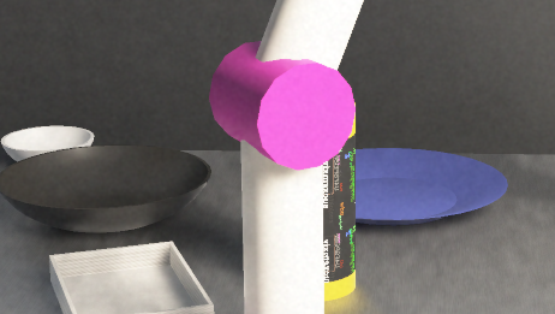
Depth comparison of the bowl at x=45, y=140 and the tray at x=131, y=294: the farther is the bowl.
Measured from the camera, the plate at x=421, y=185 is 1.39 metres away.
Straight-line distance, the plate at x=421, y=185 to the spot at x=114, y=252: 0.34 metres.
